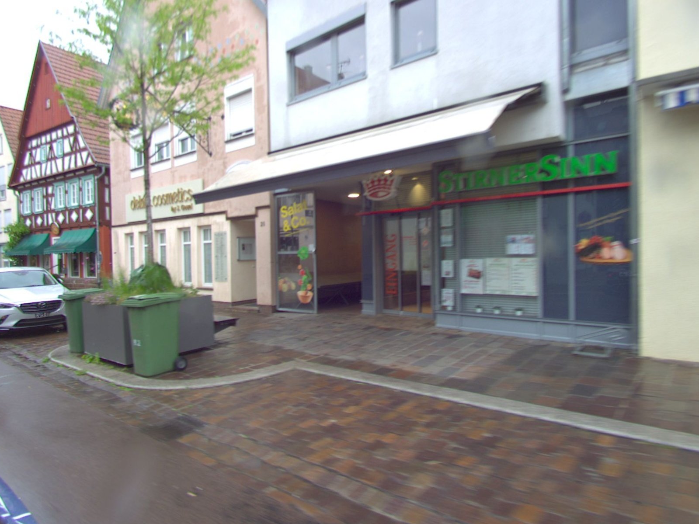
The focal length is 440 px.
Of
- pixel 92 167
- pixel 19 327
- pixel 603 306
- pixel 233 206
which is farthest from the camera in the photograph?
pixel 92 167

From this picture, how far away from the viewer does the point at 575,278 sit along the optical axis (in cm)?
663

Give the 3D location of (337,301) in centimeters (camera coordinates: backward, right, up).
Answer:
(-1346, -37, -118)

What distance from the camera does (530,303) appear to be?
725cm

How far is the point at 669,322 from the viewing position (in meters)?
5.68

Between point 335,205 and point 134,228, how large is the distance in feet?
25.1

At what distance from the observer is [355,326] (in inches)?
330

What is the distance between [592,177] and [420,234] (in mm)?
3571

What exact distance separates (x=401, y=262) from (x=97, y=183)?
1672 centimetres

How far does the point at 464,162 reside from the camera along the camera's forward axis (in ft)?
25.7

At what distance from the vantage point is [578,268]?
21.7ft

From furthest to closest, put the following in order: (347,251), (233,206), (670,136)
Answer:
(347,251)
(233,206)
(670,136)

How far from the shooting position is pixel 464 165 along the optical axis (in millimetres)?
7827

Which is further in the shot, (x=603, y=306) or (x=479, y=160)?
(x=479, y=160)

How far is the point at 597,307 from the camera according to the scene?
6.51 metres

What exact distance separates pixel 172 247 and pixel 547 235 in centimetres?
1139

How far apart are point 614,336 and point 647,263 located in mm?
1027

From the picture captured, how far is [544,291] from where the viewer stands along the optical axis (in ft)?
22.8

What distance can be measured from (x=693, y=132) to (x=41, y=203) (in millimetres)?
27318

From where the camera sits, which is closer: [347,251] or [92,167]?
[347,251]

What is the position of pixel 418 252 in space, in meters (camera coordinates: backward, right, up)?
(-9.46, 1.48, 0.19)

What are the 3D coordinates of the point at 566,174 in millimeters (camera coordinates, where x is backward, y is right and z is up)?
(-6685, 3248, 1285)
